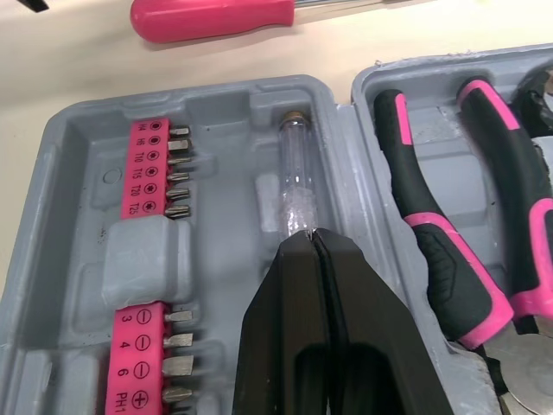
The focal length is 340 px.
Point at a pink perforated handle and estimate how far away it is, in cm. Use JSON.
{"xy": [160, 21], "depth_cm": 18.0}
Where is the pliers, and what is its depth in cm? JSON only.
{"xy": [475, 313], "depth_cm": 9.9}
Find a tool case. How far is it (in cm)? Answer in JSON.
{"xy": [58, 306], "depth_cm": 11.9}
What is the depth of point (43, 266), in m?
0.12
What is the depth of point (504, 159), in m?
0.12
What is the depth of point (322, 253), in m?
0.08
